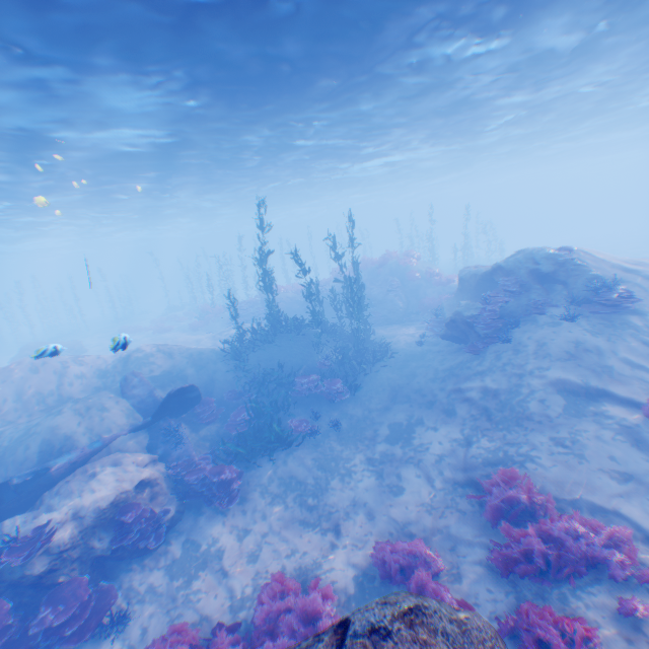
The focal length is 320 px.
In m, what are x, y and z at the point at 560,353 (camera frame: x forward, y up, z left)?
(10.80, -0.96, -7.85)

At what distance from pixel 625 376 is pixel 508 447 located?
14.0 ft

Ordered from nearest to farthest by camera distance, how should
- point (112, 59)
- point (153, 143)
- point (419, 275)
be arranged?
point (112, 59) → point (153, 143) → point (419, 275)

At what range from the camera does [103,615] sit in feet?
25.1

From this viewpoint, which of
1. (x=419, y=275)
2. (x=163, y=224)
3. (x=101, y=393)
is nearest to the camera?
(x=101, y=393)

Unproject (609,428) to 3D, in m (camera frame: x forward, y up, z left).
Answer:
(8.55, -2.74, -7.52)

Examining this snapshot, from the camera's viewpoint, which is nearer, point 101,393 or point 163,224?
point 101,393

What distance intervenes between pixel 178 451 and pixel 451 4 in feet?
56.4

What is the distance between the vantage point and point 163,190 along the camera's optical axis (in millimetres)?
27547

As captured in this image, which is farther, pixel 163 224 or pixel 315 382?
pixel 163 224

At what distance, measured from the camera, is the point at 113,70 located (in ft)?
34.0

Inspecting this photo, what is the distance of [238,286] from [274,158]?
48230 millimetres

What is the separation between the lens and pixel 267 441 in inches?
470

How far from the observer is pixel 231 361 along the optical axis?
16000 mm

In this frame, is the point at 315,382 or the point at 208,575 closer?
the point at 208,575

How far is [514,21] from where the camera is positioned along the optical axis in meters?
11.3

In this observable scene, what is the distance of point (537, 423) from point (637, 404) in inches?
101

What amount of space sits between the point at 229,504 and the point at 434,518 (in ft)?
20.0

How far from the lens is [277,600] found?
6906 millimetres

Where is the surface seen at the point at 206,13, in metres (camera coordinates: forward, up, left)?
(8.62, 8.25, 3.14)

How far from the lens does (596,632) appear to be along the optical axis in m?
5.02

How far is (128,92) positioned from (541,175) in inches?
3432

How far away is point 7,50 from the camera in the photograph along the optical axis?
875 cm
